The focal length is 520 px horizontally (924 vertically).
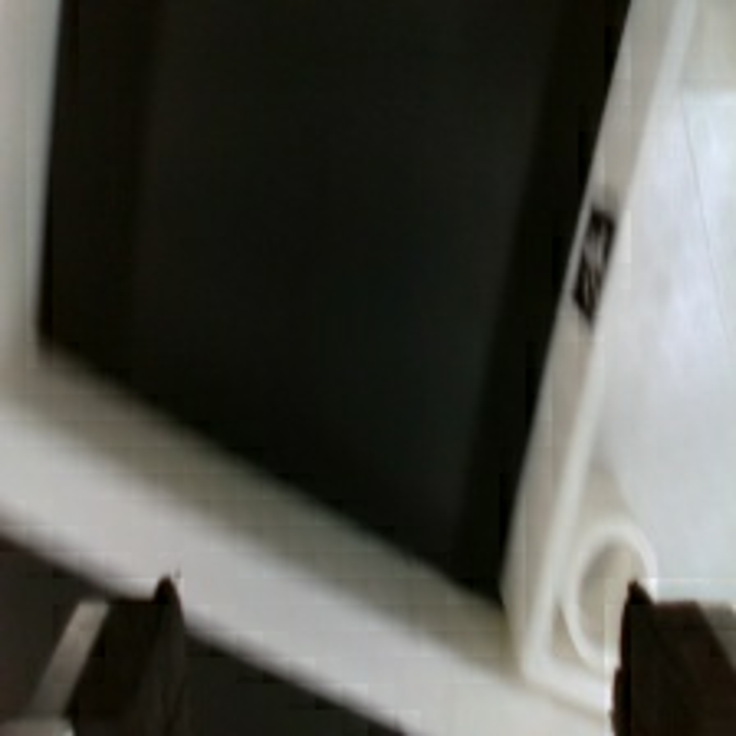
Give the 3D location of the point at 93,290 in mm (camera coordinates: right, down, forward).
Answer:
(-104, -15, 193)

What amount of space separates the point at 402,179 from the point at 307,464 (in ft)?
0.238

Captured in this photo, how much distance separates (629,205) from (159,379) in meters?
0.170

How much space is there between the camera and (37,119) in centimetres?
18.4

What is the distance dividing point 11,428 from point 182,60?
9.4 centimetres

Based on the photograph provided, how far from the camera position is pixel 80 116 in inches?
7.23

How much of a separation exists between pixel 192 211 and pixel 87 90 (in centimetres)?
4.2

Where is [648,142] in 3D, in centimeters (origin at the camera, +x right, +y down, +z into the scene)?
(8.7, -3.9, 16.5)

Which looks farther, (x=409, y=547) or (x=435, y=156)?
(x=409, y=547)

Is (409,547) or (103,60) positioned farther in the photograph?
(409,547)

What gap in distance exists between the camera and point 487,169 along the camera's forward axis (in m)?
0.186

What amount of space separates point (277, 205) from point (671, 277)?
145mm

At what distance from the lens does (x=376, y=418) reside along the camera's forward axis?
201 mm

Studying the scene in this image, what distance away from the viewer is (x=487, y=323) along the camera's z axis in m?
0.195

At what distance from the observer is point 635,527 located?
182 millimetres

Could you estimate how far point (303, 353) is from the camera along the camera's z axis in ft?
0.648

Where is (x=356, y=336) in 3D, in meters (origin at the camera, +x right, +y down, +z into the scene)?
(-0.006, -0.005, 0.196)

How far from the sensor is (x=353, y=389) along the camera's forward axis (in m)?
0.200

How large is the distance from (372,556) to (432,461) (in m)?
0.031

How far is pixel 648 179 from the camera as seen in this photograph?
16.7 centimetres
